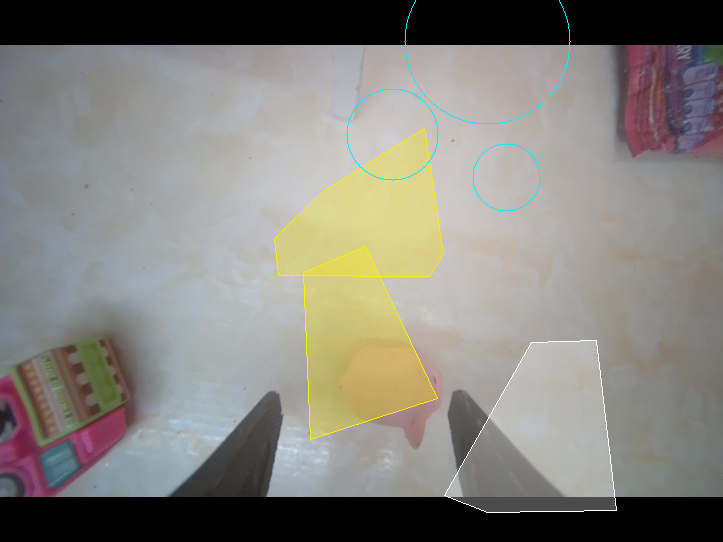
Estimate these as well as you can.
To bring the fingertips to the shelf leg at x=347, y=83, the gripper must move 0.6 centimetres left, 10.2 centimetres up and 6.7 centimetres forward.
